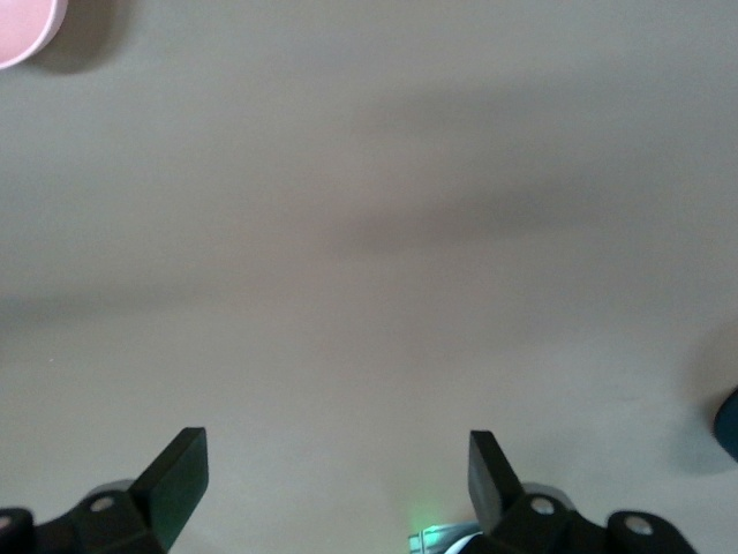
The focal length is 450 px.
- Cam-frame TCP up/down to face the pink bowl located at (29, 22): up
- side offset from the gripper to the pink bowl (cm; use signs: + is left): 23
- the pink bowl ahead of fingertips along the gripper's pointing direction (cm): 18
